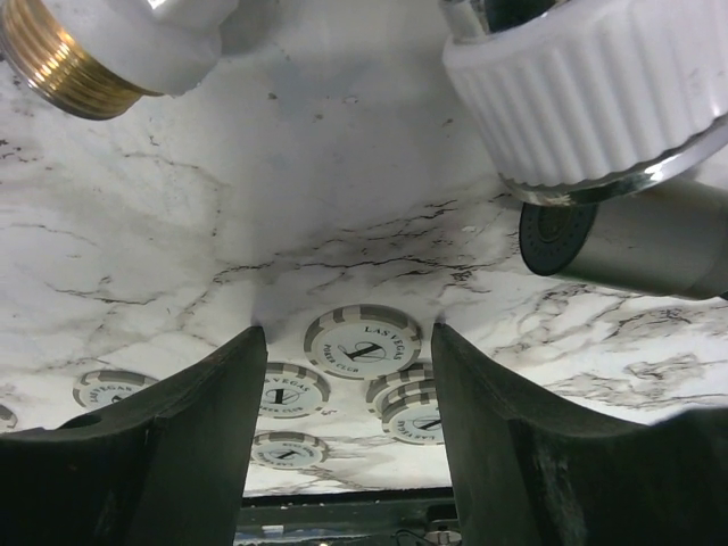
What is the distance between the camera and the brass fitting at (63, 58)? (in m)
0.061
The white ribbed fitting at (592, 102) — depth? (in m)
0.054
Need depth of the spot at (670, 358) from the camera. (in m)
0.165
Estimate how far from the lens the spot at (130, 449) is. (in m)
0.063
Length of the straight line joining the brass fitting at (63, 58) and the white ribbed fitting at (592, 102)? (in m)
0.071
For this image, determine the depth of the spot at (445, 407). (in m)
0.119
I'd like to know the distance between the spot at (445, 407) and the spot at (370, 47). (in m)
0.088
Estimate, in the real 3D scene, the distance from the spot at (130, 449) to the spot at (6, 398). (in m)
0.168
